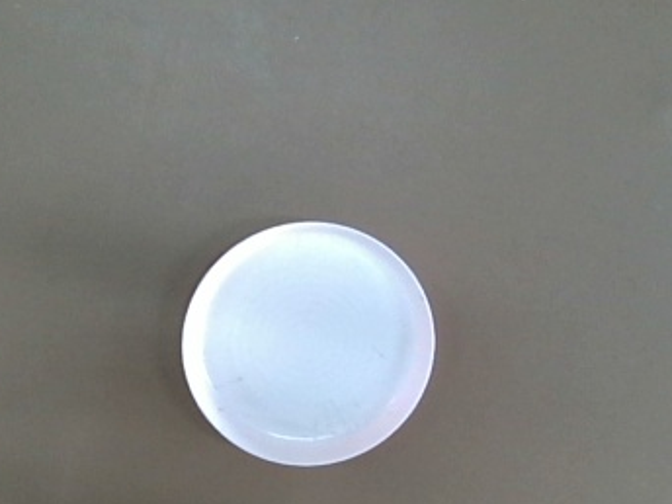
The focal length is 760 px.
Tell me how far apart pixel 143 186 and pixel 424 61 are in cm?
21.9

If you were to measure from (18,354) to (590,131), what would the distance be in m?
0.454

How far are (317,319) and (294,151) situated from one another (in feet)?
0.408

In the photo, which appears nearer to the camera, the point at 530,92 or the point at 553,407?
the point at 530,92

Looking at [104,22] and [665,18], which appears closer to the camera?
[104,22]

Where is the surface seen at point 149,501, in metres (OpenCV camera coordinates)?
(-0.147, 0.197, 0.575)

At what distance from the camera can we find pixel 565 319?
594 mm

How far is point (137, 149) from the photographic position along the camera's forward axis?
535 mm

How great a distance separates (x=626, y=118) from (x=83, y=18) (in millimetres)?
394

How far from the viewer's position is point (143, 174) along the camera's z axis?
539 mm

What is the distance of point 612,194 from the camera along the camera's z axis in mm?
584

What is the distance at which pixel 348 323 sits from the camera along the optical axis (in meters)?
0.568

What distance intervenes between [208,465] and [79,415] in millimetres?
108

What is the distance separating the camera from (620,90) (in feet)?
1.882

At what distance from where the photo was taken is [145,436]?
56.7 cm

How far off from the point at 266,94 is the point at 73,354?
0.240 metres

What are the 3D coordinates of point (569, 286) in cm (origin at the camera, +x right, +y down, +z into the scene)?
(17.5, 2.7, 59.1)

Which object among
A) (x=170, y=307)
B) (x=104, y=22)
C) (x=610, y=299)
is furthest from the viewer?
(x=610, y=299)

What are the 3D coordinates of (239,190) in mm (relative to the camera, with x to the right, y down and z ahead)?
(-71, -44, 549)

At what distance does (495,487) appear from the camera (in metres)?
0.608

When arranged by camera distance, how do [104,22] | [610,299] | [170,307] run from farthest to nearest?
[610,299] → [170,307] → [104,22]

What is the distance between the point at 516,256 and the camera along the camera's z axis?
0.582m
